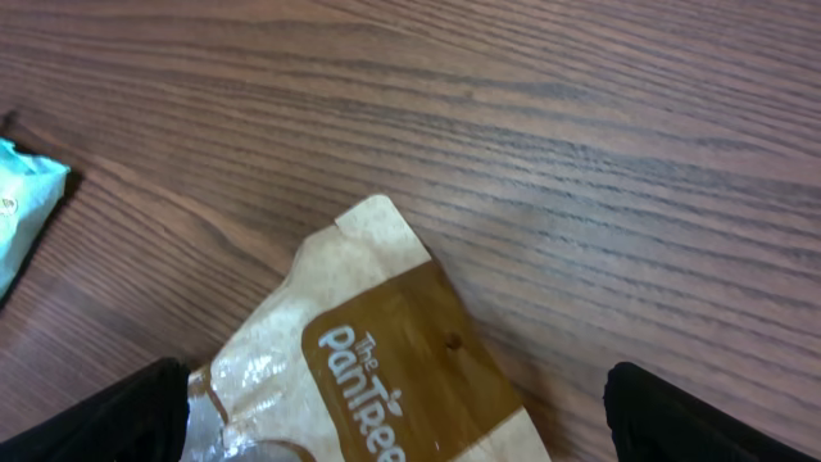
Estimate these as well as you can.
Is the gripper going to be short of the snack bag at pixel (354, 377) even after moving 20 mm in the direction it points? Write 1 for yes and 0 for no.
1

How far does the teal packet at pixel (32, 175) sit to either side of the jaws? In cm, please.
left 19.7 cm

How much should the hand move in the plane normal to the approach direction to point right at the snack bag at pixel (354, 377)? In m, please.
left 0.019 m and down 0.040 m

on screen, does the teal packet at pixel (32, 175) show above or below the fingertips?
above

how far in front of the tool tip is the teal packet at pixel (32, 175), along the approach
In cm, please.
around 13.4 cm

